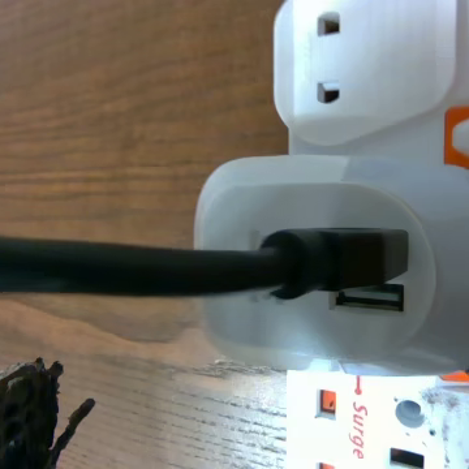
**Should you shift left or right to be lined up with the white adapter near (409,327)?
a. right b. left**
a. right

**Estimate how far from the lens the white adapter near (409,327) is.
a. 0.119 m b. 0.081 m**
b. 0.081 m

